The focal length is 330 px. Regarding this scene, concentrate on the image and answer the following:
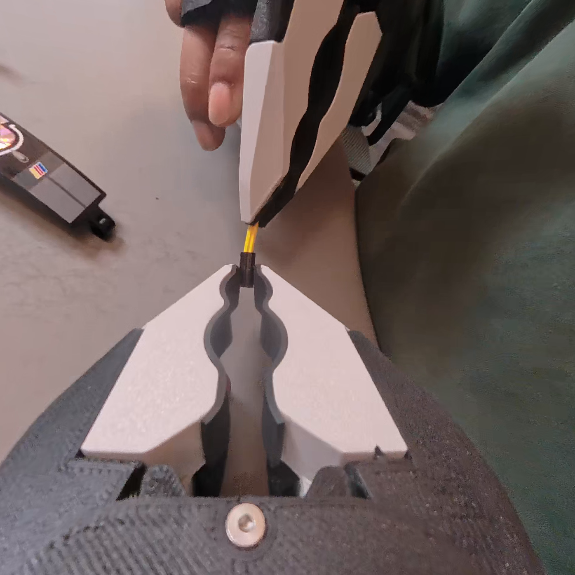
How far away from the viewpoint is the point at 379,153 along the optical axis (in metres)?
0.95

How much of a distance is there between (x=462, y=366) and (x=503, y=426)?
33 mm

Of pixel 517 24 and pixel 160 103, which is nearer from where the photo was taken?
pixel 160 103

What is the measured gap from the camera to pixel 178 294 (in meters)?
0.15

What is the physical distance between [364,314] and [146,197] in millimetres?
154

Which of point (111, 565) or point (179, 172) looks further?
point (179, 172)

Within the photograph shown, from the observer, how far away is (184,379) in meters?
0.08

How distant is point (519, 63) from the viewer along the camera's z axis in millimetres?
257

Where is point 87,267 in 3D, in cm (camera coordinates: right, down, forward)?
(-8.7, -0.9, 13.4)

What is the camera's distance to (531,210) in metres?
0.20

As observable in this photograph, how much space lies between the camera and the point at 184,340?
8.8 cm

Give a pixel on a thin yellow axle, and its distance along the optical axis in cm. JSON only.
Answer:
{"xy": [250, 240], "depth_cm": 15.1}

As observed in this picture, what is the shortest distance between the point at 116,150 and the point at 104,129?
1.3 centimetres

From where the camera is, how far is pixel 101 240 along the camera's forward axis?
0.14m

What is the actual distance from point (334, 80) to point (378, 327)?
14.4 centimetres

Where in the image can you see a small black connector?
(246,272)

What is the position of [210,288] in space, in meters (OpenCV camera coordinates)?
(-0.027, 0.000, 0.112)

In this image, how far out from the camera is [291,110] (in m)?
0.13

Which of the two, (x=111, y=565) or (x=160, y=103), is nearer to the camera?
(x=111, y=565)
